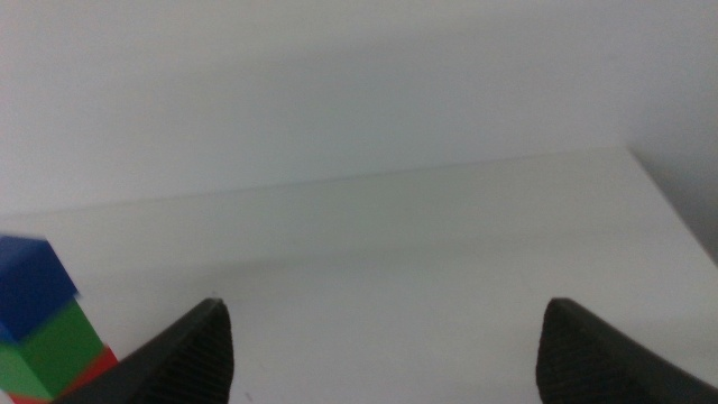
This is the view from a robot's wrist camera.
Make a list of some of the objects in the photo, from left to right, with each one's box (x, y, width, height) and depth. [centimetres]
- green block: [0, 300, 103, 100], 34.1 cm
- blue block: [0, 236, 77, 107], 33.0 cm

